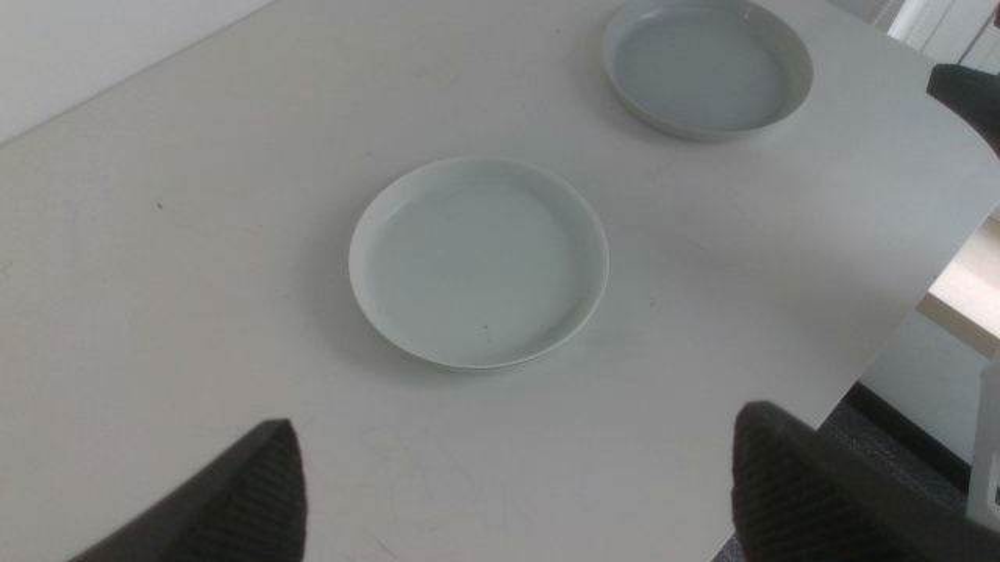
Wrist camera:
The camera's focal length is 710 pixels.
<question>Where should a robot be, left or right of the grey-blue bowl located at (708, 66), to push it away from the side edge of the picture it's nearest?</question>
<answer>Right.</answer>
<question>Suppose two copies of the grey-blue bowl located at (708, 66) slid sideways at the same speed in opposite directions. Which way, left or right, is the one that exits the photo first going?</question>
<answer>Right.</answer>
